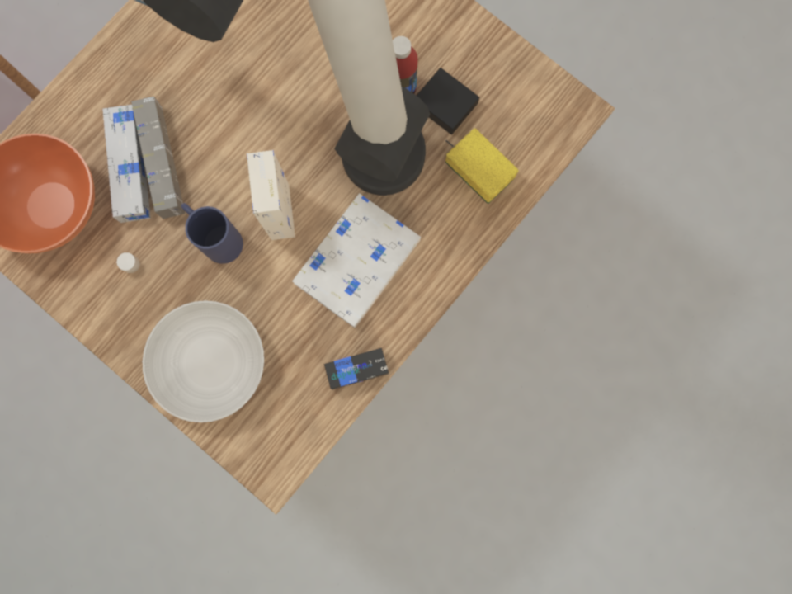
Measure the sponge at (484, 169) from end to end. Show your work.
True span ≈ 10.4 cm
Opposite edges: (458, 142), (503, 188)
Span in the image = sqrt((503 - 458)^2 + (188 - 142)^2) = 64 px
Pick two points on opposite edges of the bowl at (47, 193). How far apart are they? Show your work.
True span ≈ 18.3 cm
Opposite edges: (47, 134), (47, 250)
Span in the image = 250 - 134 = 116 px
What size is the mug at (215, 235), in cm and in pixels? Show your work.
True span ≈ 12.2 cm
Opposite edges: (183, 203), (237, 258)
Span in the image = sqrt((237 - 183)^2 + (258 - 203)^2) = 77 px
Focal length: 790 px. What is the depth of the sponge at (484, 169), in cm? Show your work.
Distance from the camera = focal length * true span / span in the image = 790 * 10.4 / 64 = 128.4 cm
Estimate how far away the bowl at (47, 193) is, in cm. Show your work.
Distance from the camera = focal length * true span / span in the image = 790 * 18.3 / 116 = 124.6 cm
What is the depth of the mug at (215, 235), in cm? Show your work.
Distance from the camera = focal length * true span / span in the image = 790 * 12.2 / 77 = 125.2 cm
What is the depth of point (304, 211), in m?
1.29
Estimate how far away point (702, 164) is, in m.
2.10
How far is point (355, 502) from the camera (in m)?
1.96
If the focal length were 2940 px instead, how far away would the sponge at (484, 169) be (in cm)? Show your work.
Distance from the camera = focal length * true span / span in the image = 2940 * 10.4 / 64 = 477.8 cm
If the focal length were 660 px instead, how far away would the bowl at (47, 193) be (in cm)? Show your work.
Distance from the camera = focal length * true span / span in the image = 660 * 18.3 / 116 = 104.1 cm
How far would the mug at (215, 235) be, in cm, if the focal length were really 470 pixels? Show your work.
Distance from the camera = focal length * true span / span in the image = 470 * 12.2 / 77 = 74.5 cm
